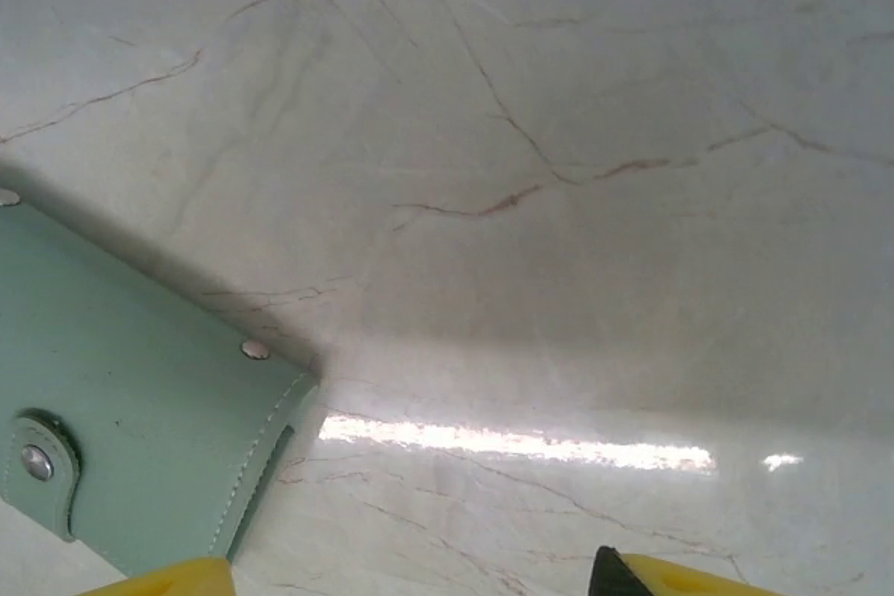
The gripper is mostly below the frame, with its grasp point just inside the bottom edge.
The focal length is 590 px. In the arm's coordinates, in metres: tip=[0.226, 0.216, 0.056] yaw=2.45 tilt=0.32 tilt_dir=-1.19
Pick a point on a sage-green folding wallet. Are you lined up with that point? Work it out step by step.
Sage-green folding wallet: at (113, 407)
Going straight down, the gripper lands at: (471, 454)
Error right in the picture ≈ -0.080 m
Error up in the picture ≈ 0.013 m
Picture right, in the arm's axes = (cos(yaw), sin(yaw)) = (cos(2.45), sin(2.45)) = (-0.770, 0.638)
Picture up, in the arm's axes = (-sin(yaw), cos(yaw)) = (-0.638, -0.770)
Move = error right × picture right + error up × picture up = -0.080 × (-0.770, 0.638) + 0.013 × (-0.638, -0.770) = (0.053, -0.061) m
New position = tip + move = (0.226, 0.216) + (0.053, -0.061) = (0.279, 0.155) m
Distance to move = √(0.053² + (-0.061)²) = 0.081 m
Lined up (within 0.02 m)? 0.081 ≥ 0.02, so no
